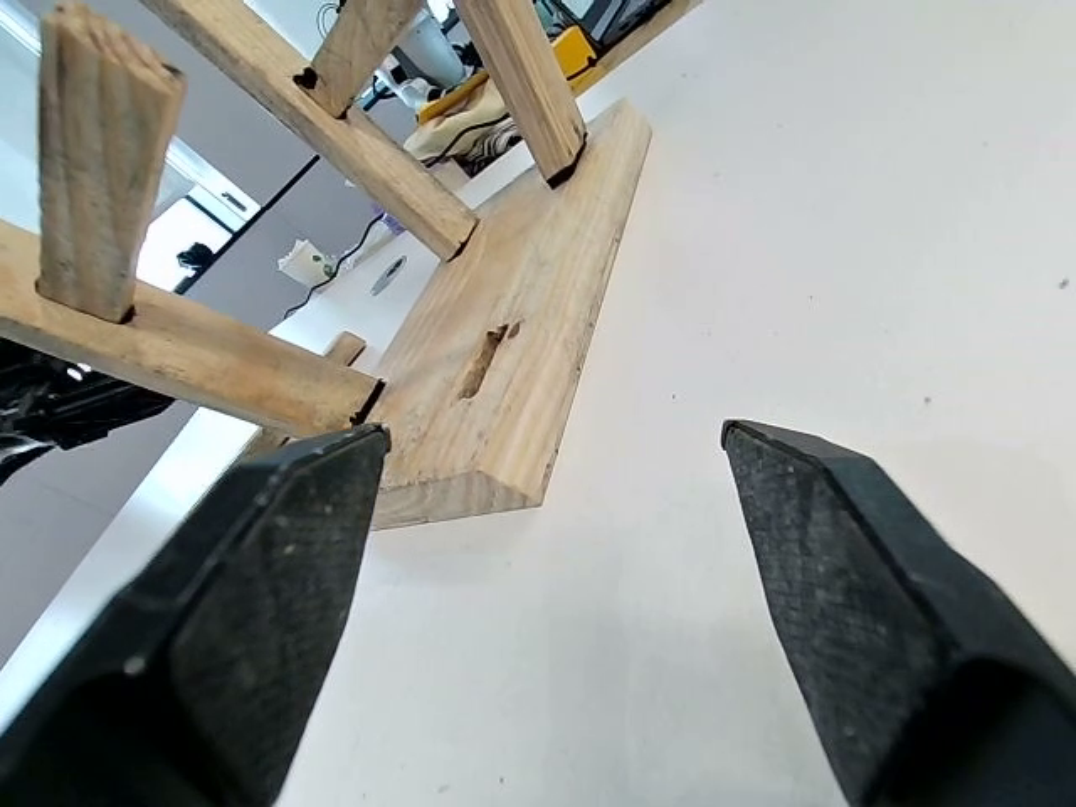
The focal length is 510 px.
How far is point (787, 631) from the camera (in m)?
0.08
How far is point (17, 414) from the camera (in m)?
0.28
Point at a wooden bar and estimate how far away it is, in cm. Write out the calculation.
Location: (506, 32)
Endpoints: (501, 95), (558, 66)
Apparent size = √((558 − 501)² + (95 − 66)²) = 64 px
Actual size ≈ 3.4 cm
Depth = focal length × actual size ÷ apparent size = 510 × 3.4 ÷ 64 = 27.1 cm
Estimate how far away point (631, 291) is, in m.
0.21
